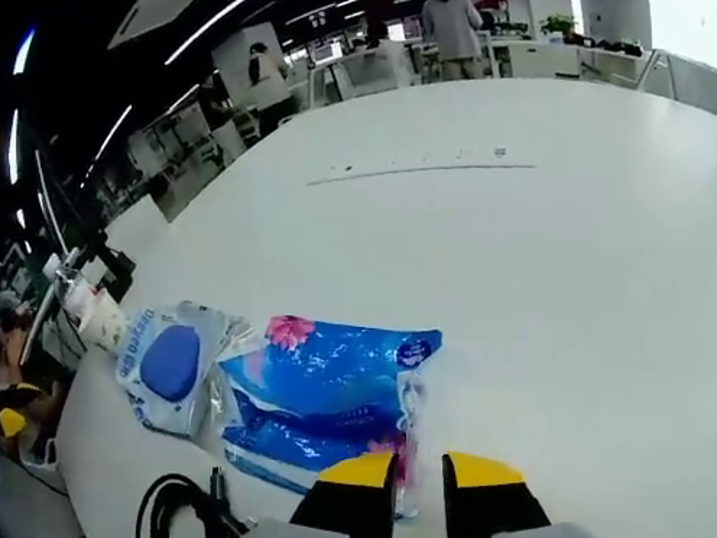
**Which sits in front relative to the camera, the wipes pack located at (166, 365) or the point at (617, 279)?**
The point at (617, 279).

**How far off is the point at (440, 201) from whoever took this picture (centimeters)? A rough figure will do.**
27 centimeters.

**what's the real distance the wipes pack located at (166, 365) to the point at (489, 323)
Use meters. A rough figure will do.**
0.27 meters.

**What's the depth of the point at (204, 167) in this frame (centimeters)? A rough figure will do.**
400 centimeters.

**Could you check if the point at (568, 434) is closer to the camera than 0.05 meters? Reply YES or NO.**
NO.

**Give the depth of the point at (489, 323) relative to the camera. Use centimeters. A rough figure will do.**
16 centimeters.

